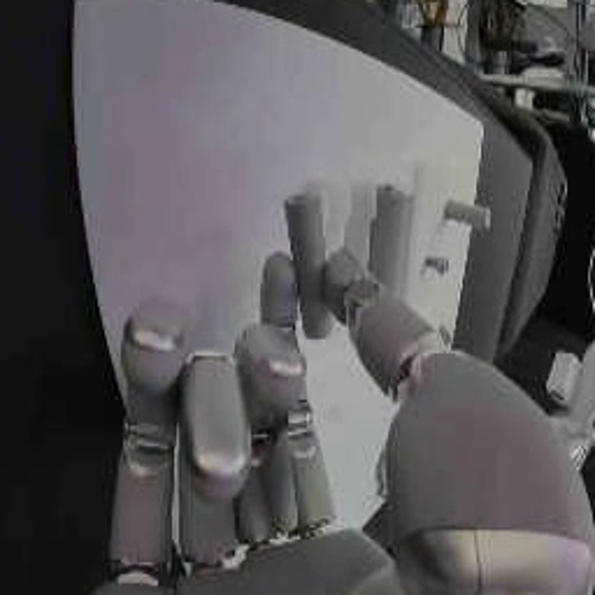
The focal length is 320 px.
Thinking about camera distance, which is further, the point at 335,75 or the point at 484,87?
the point at 484,87

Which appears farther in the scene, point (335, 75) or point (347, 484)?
point (347, 484)

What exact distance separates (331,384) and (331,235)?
0.282 feet

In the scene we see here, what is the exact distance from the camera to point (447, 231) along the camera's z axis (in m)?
0.30

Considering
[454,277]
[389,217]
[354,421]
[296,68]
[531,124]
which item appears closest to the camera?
[296,68]

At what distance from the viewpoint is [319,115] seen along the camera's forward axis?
0.527 ft

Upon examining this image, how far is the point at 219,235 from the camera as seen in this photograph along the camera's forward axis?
0.14m

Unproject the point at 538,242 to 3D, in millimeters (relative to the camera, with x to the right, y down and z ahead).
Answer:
(862, -189, 917)

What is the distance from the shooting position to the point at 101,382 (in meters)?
0.12

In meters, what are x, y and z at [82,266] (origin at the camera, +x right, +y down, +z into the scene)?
(-0.084, -0.012, 0.108)

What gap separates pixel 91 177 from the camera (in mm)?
99

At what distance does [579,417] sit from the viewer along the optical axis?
0.25 metres

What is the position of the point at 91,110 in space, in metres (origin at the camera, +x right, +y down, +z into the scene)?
(-0.073, -0.055, 0.093)

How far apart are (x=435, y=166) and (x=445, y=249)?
0.08m

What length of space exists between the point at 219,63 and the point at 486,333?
0.61m

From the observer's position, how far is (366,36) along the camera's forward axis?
6.66 inches

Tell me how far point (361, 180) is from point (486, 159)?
0.882 feet

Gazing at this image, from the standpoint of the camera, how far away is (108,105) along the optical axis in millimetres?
96

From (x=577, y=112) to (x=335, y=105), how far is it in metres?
1.32

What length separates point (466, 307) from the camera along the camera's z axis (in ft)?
1.32

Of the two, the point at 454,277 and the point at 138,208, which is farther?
the point at 454,277

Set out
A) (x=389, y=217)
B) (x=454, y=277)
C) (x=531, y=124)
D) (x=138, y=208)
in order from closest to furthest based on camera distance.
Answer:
1. (x=138, y=208)
2. (x=389, y=217)
3. (x=454, y=277)
4. (x=531, y=124)
